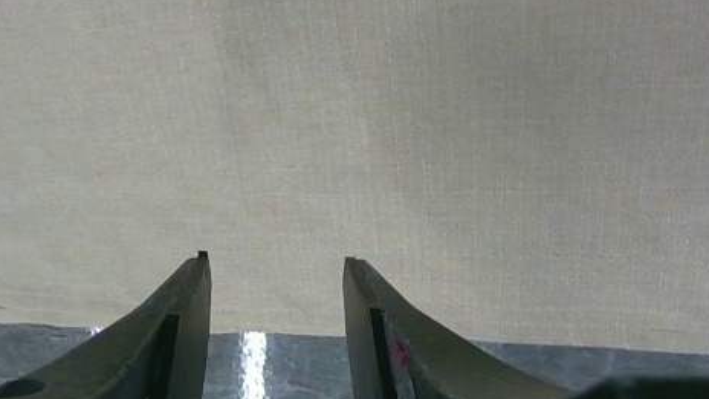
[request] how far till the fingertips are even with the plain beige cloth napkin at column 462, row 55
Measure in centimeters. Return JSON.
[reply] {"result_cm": 7.5}
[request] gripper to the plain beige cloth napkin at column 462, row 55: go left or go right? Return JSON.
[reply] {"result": "right"}
